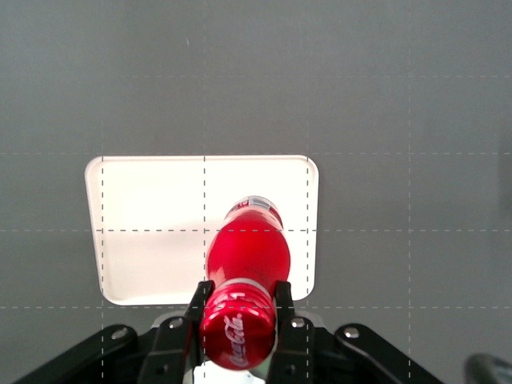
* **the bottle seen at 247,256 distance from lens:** 6.5 inches
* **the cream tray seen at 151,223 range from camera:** 20.6 inches
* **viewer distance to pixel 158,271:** 21.4 inches
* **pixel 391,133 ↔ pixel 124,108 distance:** 17.3 inches
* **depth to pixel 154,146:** 19.6 inches
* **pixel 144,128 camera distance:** 19.3 inches
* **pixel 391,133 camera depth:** 20.5 inches
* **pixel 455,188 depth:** 21.6 inches
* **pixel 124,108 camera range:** 18.9 inches
